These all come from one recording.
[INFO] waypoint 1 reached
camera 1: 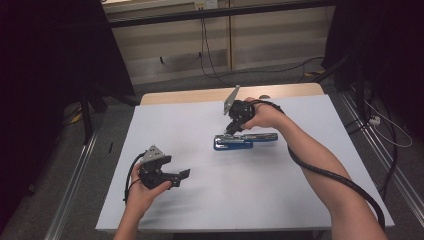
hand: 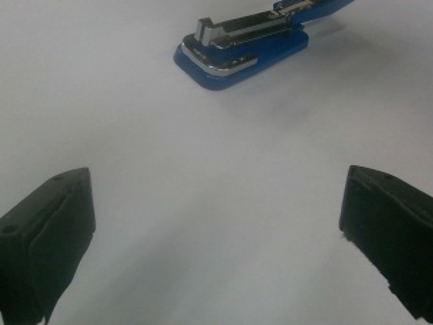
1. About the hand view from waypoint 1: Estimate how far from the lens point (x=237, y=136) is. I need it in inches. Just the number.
8.3
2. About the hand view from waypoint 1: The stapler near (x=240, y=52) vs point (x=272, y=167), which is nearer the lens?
point (x=272, y=167)
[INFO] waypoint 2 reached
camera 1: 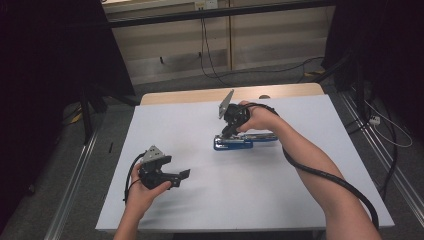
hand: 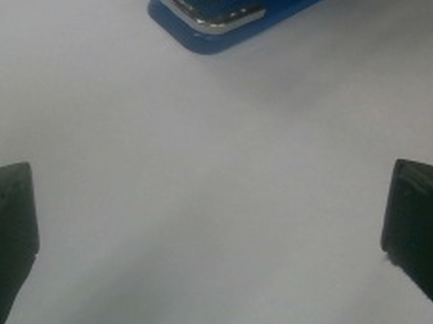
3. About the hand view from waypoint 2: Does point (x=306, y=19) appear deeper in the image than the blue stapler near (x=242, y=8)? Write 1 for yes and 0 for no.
1
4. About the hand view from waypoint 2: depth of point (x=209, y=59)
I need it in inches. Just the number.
9.1
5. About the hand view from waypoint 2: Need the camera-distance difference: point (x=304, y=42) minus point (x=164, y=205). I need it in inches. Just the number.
3.5
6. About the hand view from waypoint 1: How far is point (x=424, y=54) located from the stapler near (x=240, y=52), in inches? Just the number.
8.9
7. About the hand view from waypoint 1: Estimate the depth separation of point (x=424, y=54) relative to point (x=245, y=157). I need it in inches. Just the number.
5.5
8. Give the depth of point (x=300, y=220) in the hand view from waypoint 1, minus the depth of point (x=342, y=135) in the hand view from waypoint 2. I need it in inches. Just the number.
-1.5
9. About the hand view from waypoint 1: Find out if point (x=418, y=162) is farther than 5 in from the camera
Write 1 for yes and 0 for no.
1
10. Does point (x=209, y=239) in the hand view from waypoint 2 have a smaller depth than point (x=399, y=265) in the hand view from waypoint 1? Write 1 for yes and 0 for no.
0
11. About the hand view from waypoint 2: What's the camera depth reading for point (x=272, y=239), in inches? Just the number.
6.8
